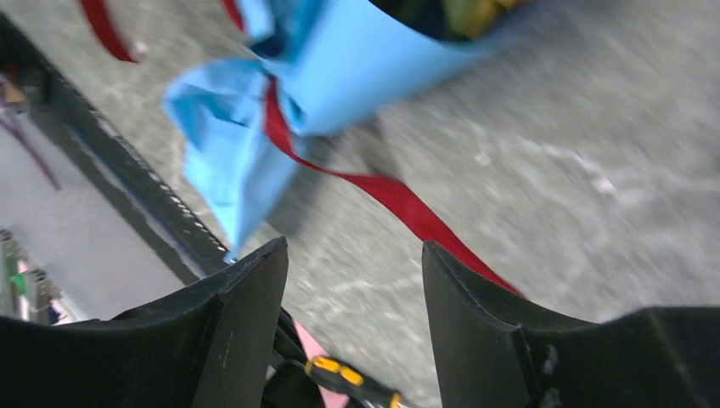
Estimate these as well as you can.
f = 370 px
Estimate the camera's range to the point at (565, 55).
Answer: approximately 21.2 cm
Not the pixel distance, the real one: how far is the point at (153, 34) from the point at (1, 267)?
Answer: approximately 82.6 cm
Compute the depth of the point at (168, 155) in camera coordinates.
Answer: approximately 42.3 cm
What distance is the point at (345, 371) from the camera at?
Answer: approximately 39.2 cm
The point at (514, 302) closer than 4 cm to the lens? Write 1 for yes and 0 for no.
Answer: 0
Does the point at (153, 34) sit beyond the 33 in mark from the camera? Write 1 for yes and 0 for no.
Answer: 0
